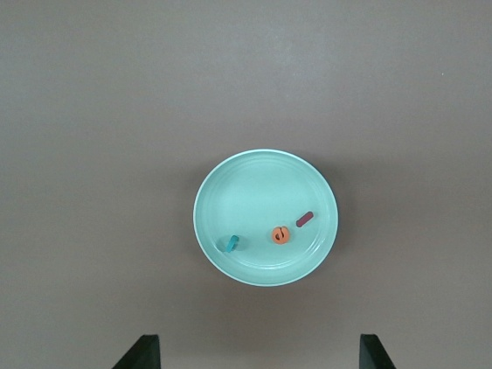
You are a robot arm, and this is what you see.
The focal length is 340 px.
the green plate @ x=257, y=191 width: 197 millimetres.
